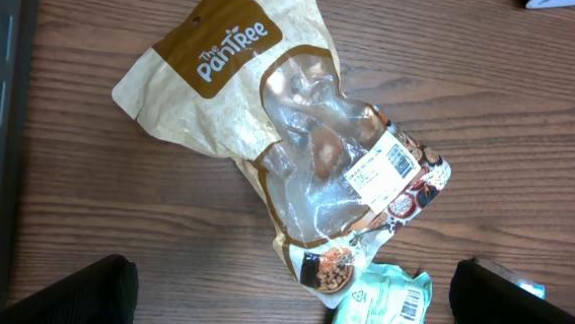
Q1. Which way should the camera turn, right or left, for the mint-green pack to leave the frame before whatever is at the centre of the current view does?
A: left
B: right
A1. A

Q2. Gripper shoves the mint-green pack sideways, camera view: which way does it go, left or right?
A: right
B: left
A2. A

